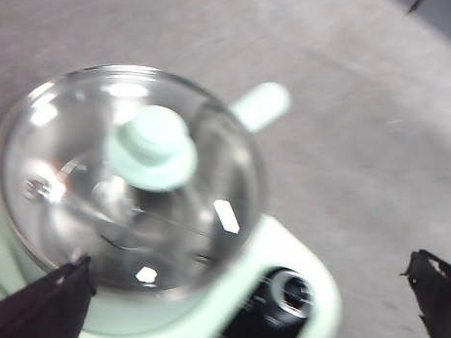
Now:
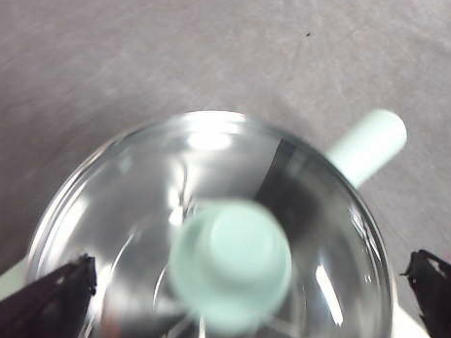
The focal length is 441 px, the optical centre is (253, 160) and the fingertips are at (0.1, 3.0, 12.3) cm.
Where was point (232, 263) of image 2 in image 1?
[151, 141]
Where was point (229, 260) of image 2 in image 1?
[149, 139]
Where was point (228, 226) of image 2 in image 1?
[149, 119]
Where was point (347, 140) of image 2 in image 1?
[243, 100]
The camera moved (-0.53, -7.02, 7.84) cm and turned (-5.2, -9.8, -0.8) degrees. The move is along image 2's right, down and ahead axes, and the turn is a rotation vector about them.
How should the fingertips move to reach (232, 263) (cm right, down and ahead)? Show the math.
Same point in image 1: (151, 141)
Lens distortion: small
Without the rotation = (151, 141) rotated by (5.2, 9.8, 0.8) degrees = (228, 101)
Shift in y = 101 − 263 = -162 px
Pixels from centre = 101 − 160 = -59 px
Depth = (focal length × move down − pixels from centre × move ahead) ÷ shift = (441 × (-7.02) − (-59) × 7.84) ÷ (-162) = (-3095.82 − (-462.56)) ÷ (-162) = -2633.26 ÷ (-162) = 16.3 cm
Right of the camera = (x − centre x) × depth ÷ focal length = (232 − 253) × 16.3 ÷ 441 = -0.8 cm
Down from the camera = (y − centre y) × depth ÷ focal length = (263 − 160) × 16.3 ÷ 441 = 3.8 cm
From the fingertips = (right, down, depth) − fingertips = (-0.8, 3.8, 16.3) − (0.1, 3.0, 12.3) = (-0.9, 0.8, 4.0) cm
Between the fingers? no
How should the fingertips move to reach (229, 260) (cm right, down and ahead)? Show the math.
Same point in image 1: (149, 139)
Lens distortion: small
Without the rotation = (149, 139) rotated by (5.2, 9.8, 0.8) degrees = (226, 99)
Shift in y = 99 − 260 = -161 px
Pixels from centre = 99 − 160 = -61 px
Depth = (focal length × move down − pixels from centre × move ahead) ÷ shift = (441 × (-7.02) − (-61) × 7.84) ÷ (-161) = (-3095.82 − (-478.24)) ÷ (-161) = -2617.58 ÷ (-161) = 16.3 cm
Right of the camera = (x − centre x) × depth ÷ focal length = (229 − 253) × 16.3 ÷ 441 = -0.9 cm
Down from the camera = (y − centre y) × depth ÷ focal length = (260 − 160) × 16.3 ÷ 441 = 3.7 cm
From the fingertips = (right, down, depth) − fingertips = (-0.9, 3.7, 16.3) − (0.1, 3.0, 12.3) = (-1.0, 0.7, 4.0) cm
Between the fingers? no
